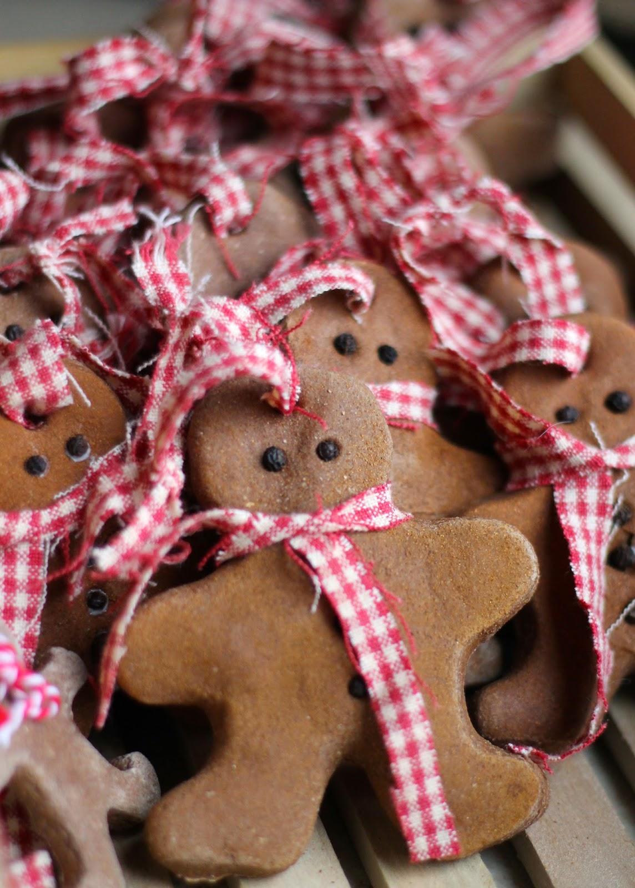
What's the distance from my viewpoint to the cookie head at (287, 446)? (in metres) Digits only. 0.23
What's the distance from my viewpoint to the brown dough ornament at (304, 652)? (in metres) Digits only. 0.23
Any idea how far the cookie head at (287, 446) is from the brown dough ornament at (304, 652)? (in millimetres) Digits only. 34
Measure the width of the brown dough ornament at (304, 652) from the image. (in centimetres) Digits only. 8
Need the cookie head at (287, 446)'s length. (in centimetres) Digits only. 3
